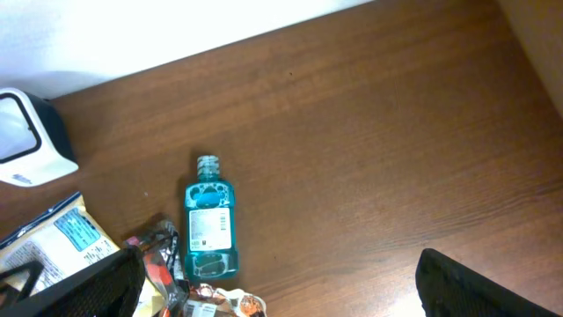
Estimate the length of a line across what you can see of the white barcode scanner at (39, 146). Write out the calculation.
Real span: about 13.2 cm
Edges: (39, 98), (39, 184)
Span in the image = 184 - 98 = 86 px
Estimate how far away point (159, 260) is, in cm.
40.4
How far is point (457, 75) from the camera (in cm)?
49.5
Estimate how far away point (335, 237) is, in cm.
43.8
